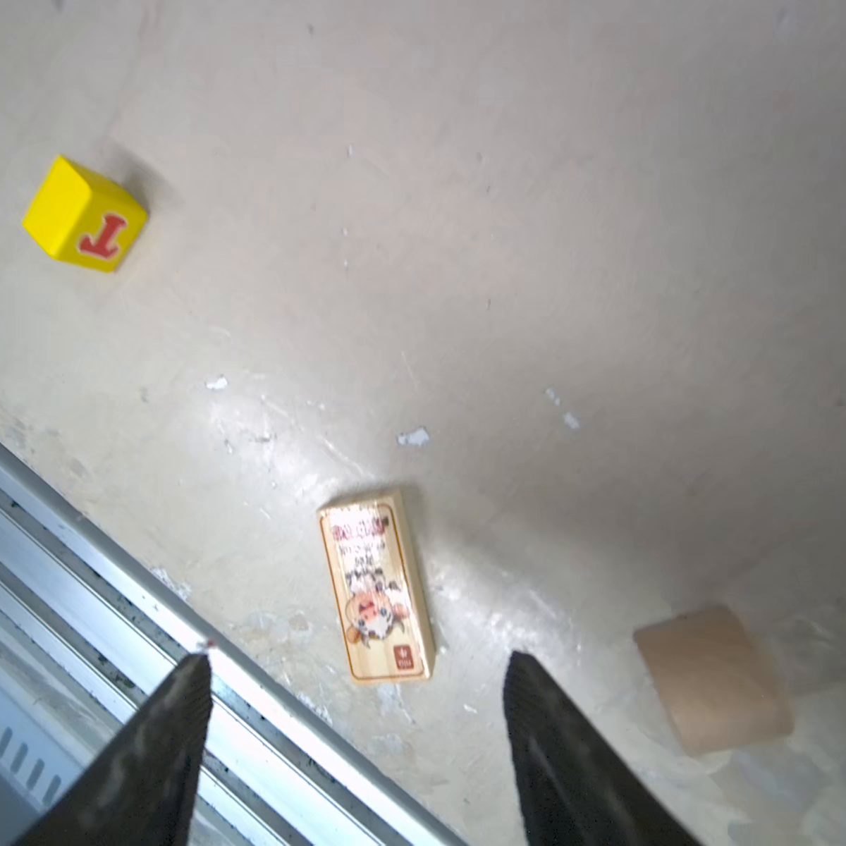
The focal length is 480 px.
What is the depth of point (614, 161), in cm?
14.7
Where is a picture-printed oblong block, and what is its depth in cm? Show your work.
Pixel: (378, 586)
Edges: (358, 495), (397, 682)
Size in pixels = sqrt((397 - 358)^2 + (682 - 495)^2) = 191 px
Physical size ≈ 6.1 cm
Distance from the camera = focal length * physical size / size in pixels = 480 * 6.1 / 191 = 15.3 cm
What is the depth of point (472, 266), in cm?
16.1
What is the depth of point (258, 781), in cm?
19.9
